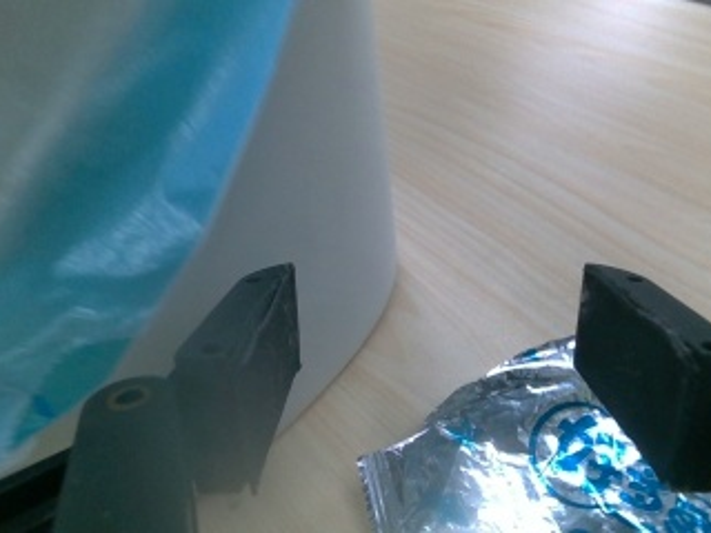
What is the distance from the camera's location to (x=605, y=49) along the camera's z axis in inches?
12.96

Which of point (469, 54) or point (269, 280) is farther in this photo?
point (469, 54)

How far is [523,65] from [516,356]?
23.1 centimetres

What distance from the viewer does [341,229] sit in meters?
0.17

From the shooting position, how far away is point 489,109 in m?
0.31

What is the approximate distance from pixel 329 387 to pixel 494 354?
7.3 cm

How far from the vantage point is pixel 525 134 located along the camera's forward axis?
0.947 feet

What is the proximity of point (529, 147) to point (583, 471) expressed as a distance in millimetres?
187

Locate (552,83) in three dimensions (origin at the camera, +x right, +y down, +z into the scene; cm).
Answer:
(13.3, -12.4, 31.5)

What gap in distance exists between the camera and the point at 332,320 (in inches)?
7.39

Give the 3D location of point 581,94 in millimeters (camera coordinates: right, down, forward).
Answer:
(148, -113, 303)

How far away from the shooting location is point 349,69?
13.5 centimetres

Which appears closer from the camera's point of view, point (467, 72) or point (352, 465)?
point (352, 465)

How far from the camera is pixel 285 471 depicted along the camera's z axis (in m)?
0.20

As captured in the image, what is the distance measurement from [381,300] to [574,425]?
0.309 feet

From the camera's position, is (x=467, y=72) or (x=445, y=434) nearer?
(x=445, y=434)

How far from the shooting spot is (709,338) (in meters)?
0.07

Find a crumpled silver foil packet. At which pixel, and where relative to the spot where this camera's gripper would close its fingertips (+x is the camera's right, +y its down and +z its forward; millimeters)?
(549, 456), offset (53, 63, 60)
